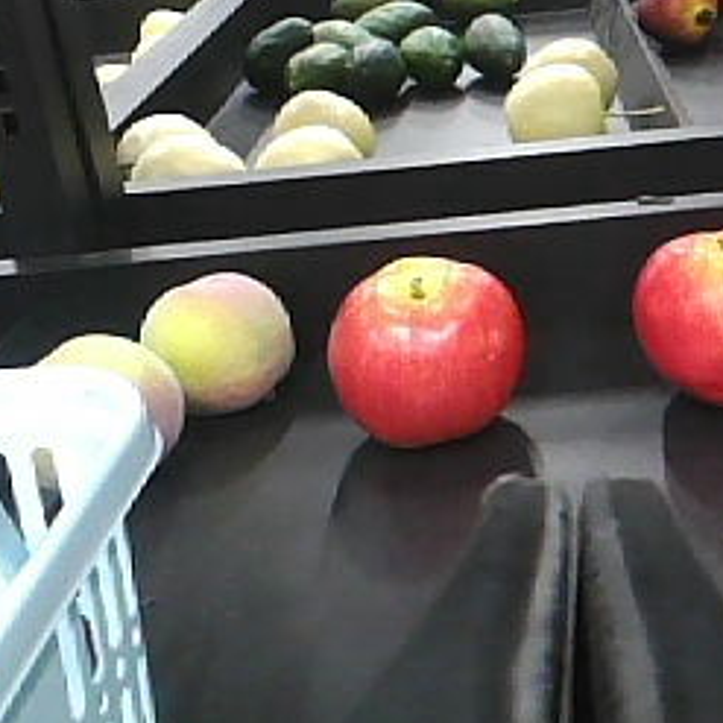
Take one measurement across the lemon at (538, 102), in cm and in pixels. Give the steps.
Actual size ≈ 7.3 cm
Endpoints: (504, 102), (601, 102)
Apparent size = 601 − 504 = 97 px
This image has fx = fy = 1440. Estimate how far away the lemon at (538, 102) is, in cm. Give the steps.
Depth = focal length × actual size / apparent size = 1440 × 7.3 / 97 = 108.4 cm
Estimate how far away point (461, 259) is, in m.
0.812
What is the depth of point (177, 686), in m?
0.568
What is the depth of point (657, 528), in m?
0.106
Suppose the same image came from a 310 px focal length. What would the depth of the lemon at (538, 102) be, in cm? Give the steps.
Depth = focal length × actual size / apparent size = 310 × 7.3 / 97 = 23.3 cm
